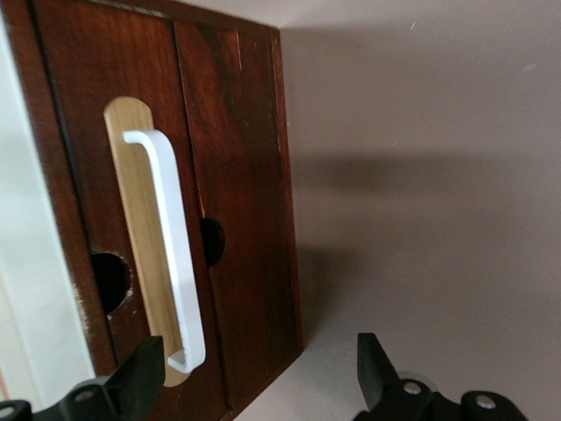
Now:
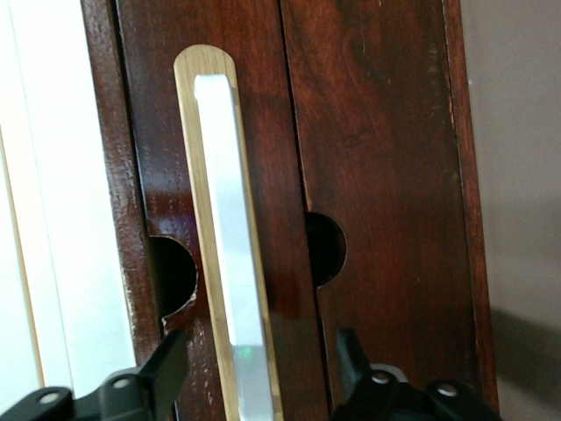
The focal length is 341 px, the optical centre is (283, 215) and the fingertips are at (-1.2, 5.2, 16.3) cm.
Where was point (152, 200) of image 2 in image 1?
[93, 226]
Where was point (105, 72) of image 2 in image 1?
[43, 118]
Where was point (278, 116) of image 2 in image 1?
[181, 151]
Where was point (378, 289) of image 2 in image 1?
[243, 263]
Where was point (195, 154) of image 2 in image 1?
[129, 187]
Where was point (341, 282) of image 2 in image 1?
[223, 262]
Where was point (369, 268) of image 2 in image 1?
[238, 250]
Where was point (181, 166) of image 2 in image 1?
[114, 196]
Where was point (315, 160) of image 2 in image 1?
[205, 181]
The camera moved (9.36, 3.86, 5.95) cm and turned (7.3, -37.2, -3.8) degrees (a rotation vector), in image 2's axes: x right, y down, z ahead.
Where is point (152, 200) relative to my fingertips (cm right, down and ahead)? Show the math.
In image 1: (93, 226)
Lens distortion: small
Without the rotation = (93, 226) rotated by (-7.3, 37.2, 3.8) degrees = (329, 263)
Parallax in x = 329 - 152 = 177 px
Pixels from centre = 329 - 283 = 46 px
Depth = (focal length · move right - pixels from centre · move ahead) / parallax = (341 · 9.36 - 46 · 5.95) / 177 = (3191.76 - 273.7) / 177 = 2918.06 / 177 = 16.5 cm
Right of the camera = (x - centre x) · depth / focal length = (152 - 283) · 16.5 / 341 = -6.3 cm
Down from the camera = (y - centre y) · depth / focal length = (200 - 215) · 16.5 / 341 = -0.7 cm
Offset = (right, down, depth) - fingertips = (-6.3, -0.7, 16.5) - (-1.2, 5.2, 16.3) = (-5.1, -5.9, 0.2) cm
Between the fingers? no
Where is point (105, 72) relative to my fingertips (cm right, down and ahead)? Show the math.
In image 1: (43, 118)
Lens distortion: small
Without the rotation = (43, 118) rotated by (-7.3, 37.2, 3.8) degrees = (302, 172)
Parallax in x = 302 - 105 = 197 px
Pixels from centre = 302 - 283 = 19 px
Depth = (focal length · move right - pixels from centre · move ahead) / parallax = (341 · 9.36 - 19 · 5.95) / 197 = (3191.76 - 113.05) / 197 = 3078.71 / 197 = 15.6 cm
Right of the camera = (x - centre x) · depth / focal length = (105 - 283) · 15.6 / 341 = -8.1 cm
Down from the camera = (y - centre y) · depth / focal length = (72 - 215) · 15.6 / 341 = -6.5 cm
Offset = (right, down, depth) - fingertips = (-8.1, -6.5, 15.6) - (-1.2, 5.2, 16.3) = (-6.9, -11.7, -0.7) cm
Between the fingers? no
